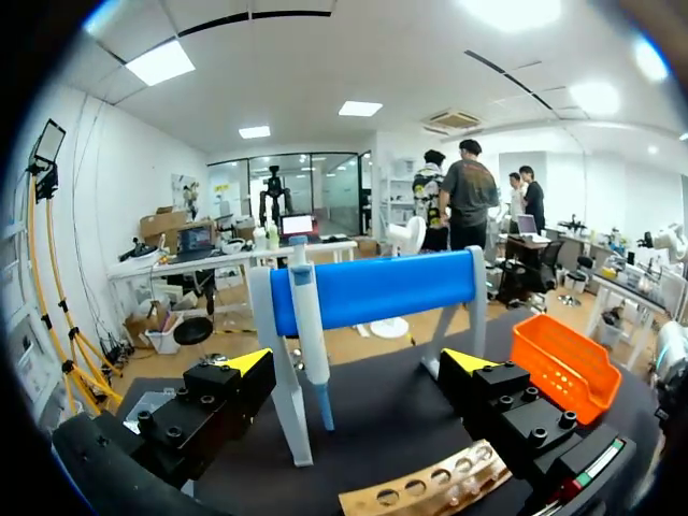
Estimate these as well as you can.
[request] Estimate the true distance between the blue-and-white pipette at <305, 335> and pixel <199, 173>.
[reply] My estimate is 5.62 meters.
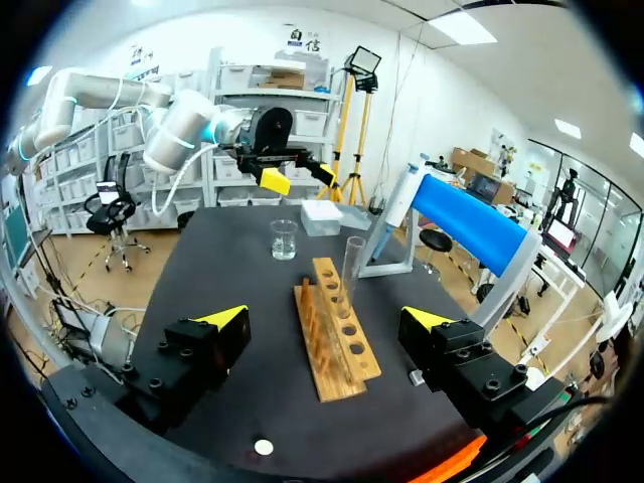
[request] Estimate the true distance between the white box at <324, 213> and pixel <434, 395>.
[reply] My estimate is 0.54 meters.
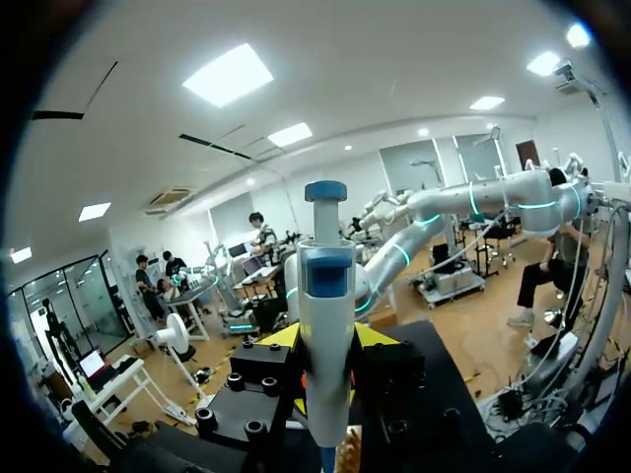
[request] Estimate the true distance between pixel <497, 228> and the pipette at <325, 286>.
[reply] My estimate is 3.17 meters.
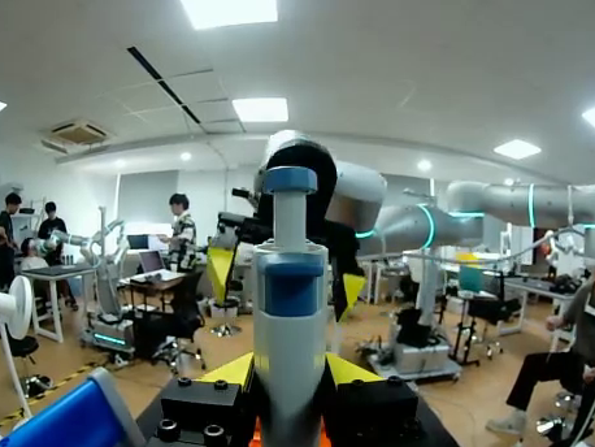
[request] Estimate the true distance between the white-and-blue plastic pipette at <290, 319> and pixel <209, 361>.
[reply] My estimate is 2.56 meters.
